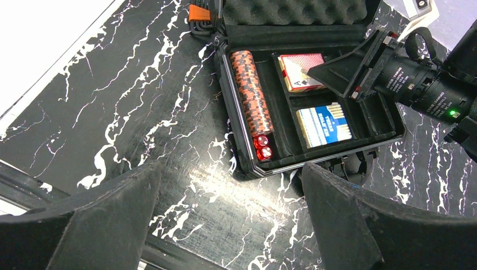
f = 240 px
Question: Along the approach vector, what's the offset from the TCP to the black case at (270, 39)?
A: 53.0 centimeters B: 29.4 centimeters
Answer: B: 29.4 centimeters

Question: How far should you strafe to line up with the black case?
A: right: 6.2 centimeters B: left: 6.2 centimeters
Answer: A: right: 6.2 centimeters

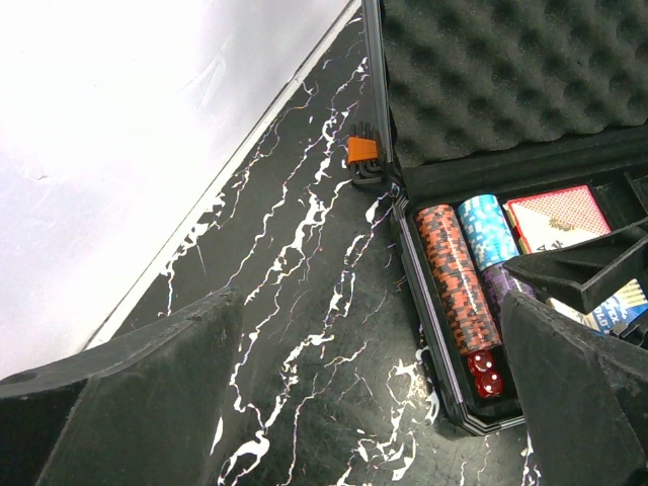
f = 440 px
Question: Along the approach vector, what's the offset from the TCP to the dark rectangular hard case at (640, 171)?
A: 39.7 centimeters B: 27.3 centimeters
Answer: B: 27.3 centimeters

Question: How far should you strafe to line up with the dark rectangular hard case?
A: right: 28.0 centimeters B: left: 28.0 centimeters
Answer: A: right: 28.0 centimeters

